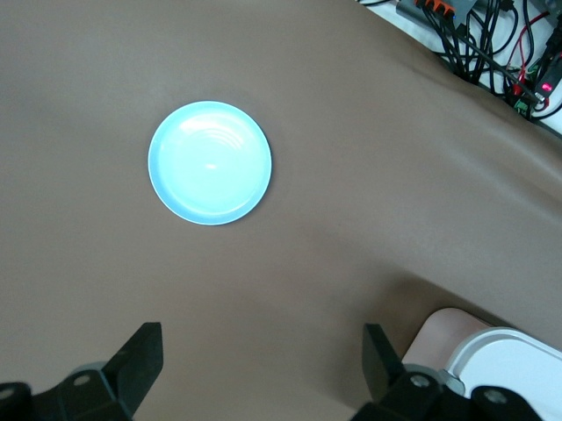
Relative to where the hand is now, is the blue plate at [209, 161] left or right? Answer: left
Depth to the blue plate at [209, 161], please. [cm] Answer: 52.7
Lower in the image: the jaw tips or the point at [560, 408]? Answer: the point at [560, 408]
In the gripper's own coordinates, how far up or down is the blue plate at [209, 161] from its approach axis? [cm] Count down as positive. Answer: -11.1
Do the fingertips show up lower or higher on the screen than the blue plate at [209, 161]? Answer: lower
